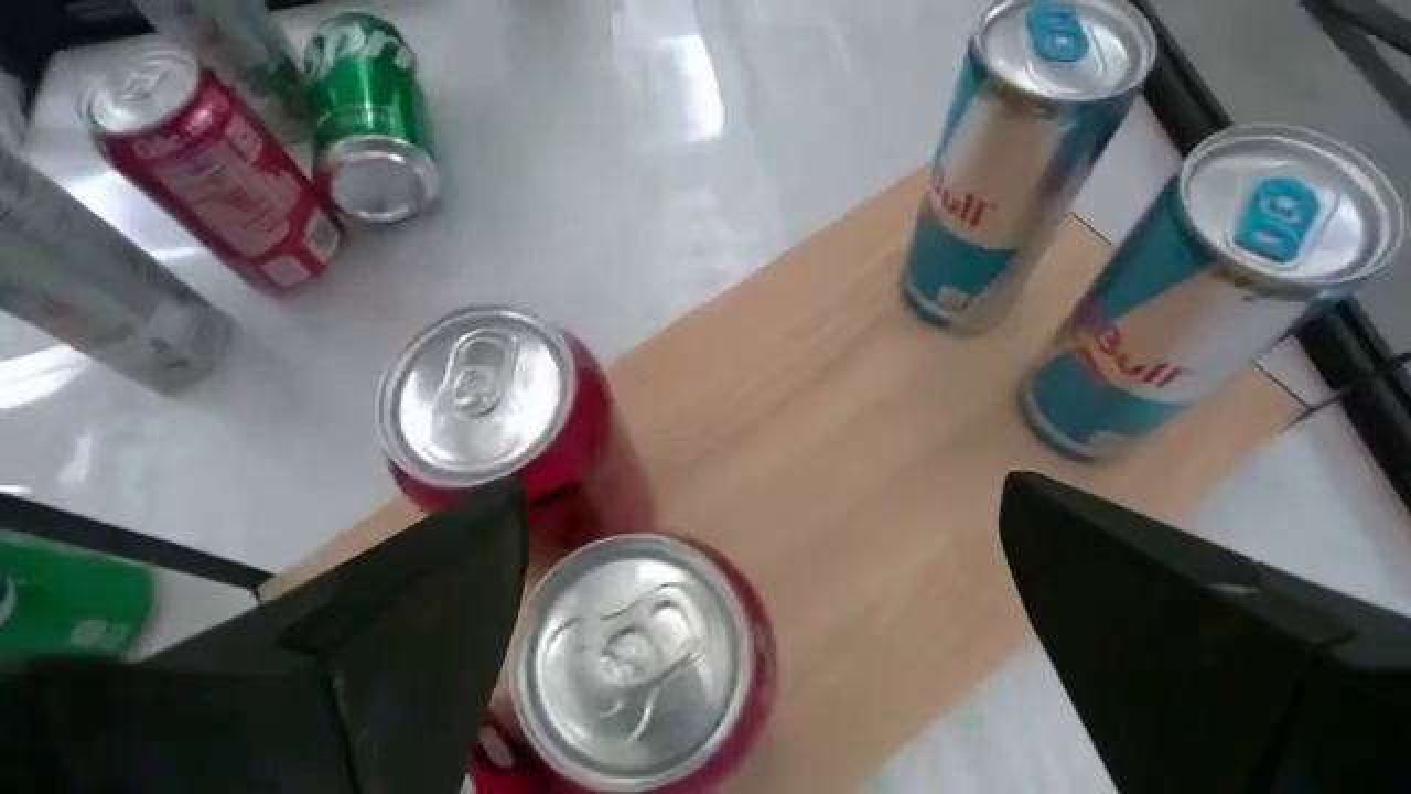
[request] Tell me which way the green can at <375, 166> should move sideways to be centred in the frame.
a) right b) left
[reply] a)
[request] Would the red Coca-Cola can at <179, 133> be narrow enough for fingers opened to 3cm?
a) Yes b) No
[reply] b)
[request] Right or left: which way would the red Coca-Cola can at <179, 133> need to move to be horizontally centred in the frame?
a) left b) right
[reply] b)
